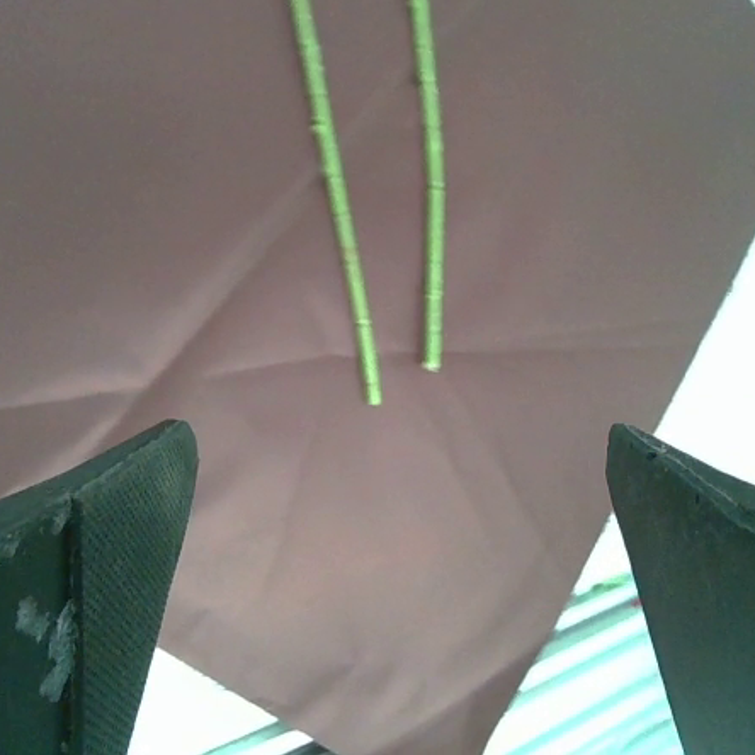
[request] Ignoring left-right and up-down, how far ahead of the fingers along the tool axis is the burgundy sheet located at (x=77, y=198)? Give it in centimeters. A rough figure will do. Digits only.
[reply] 13
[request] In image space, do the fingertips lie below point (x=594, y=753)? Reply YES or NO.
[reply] NO
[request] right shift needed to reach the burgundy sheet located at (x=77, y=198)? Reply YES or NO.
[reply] NO
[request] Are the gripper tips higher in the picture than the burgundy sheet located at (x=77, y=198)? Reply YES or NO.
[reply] NO
